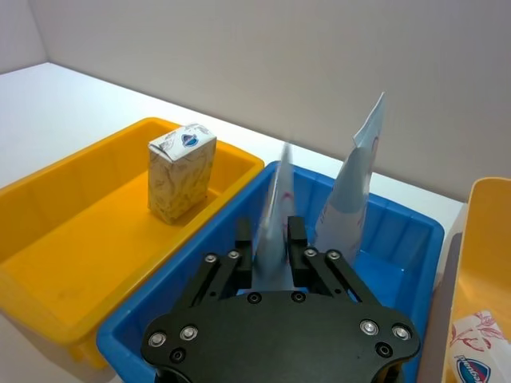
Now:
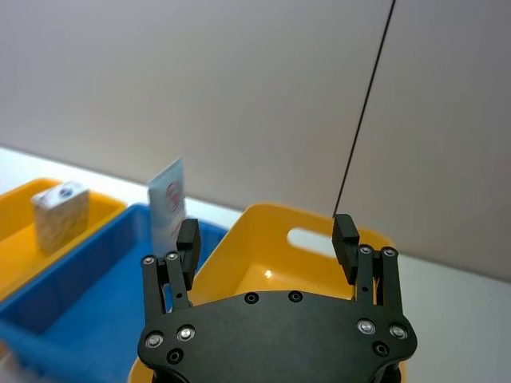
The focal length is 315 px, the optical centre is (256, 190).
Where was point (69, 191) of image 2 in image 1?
[194, 139]
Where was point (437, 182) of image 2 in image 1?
out of view
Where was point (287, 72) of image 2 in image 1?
out of view
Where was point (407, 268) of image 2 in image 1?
out of view
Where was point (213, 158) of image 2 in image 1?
[377, 103]
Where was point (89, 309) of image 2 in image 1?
hidden
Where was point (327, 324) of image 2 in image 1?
on the gripper
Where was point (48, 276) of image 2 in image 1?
[173, 266]
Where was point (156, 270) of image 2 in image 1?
on the gripper
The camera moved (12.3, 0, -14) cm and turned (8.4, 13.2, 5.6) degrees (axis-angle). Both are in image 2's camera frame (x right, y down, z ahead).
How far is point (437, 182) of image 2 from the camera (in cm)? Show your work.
Same point in image 1: out of view, so can't triangulate
Depth ~ 43.9 cm
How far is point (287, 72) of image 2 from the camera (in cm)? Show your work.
Same point in image 1: out of view, so can't triangulate
Depth ~ 44.7 cm
